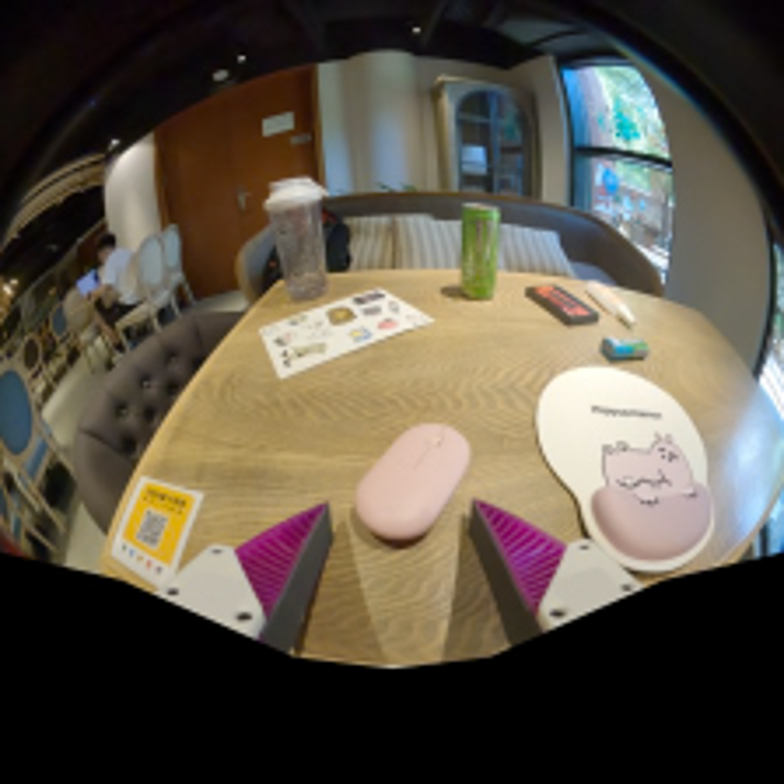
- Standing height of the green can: 14 cm.
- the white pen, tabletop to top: 2 cm.
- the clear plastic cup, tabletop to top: 20 cm.
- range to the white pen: 47 cm.
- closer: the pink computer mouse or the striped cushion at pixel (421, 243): The pink computer mouse.
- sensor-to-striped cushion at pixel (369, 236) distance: 126 cm.
